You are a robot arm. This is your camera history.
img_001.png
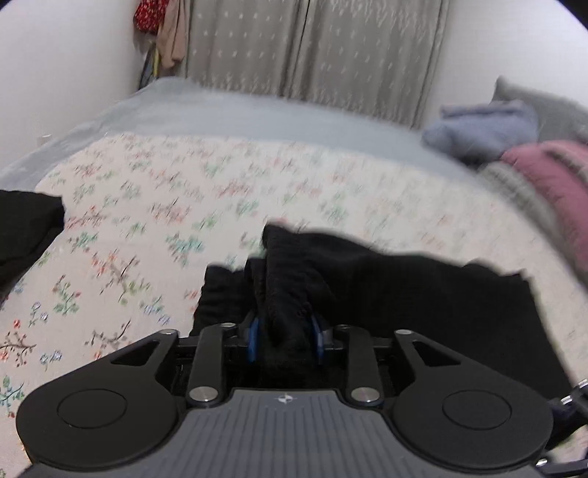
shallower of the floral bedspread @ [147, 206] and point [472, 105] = floral bedspread @ [147, 206]
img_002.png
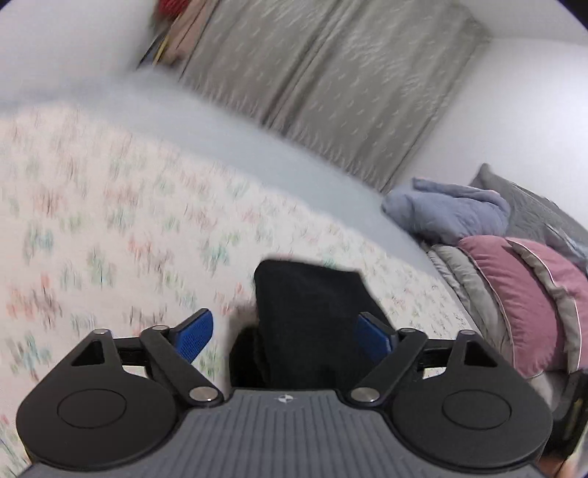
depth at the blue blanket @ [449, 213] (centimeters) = 92.3
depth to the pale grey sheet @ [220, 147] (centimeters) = 61.0
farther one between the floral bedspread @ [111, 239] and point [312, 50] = point [312, 50]
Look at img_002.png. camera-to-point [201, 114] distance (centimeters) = 75.8
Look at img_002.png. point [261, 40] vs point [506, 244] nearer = point [506, 244]
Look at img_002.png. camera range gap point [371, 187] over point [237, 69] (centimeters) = 53.5
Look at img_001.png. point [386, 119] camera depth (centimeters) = 201.4
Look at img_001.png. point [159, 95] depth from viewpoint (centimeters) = 82.9
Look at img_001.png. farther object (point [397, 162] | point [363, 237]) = point [397, 162]
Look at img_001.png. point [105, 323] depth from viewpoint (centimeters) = 17.9
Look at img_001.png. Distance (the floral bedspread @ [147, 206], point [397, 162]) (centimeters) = 58.6
